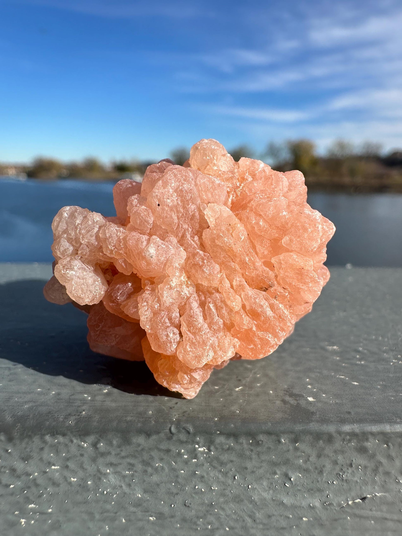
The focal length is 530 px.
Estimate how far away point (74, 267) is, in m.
0.113
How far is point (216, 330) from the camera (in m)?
0.111
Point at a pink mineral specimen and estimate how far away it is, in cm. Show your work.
Position in the image: (194, 264)
Opposite edges: (50, 300), (333, 227)
Size in pixels = √((333 − 50)² + (300 − 227)²) = 292 px
Actual size ≈ 6.3 cm
Distance = focal length × actual size ÷ size in pixels = 530 × 6.3 ÷ 292 = 11.4 cm
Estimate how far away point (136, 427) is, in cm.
10.9
